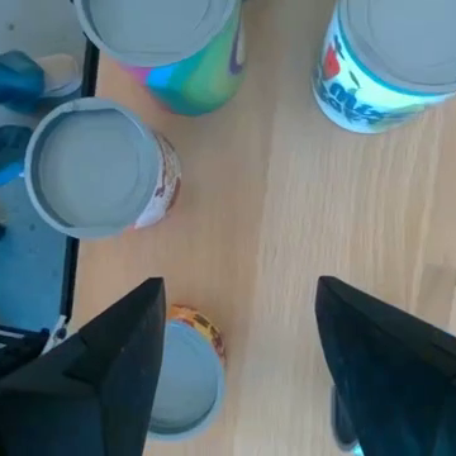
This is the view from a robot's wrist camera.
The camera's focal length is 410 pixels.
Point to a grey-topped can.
[94, 171]
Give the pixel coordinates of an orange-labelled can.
[190, 369]
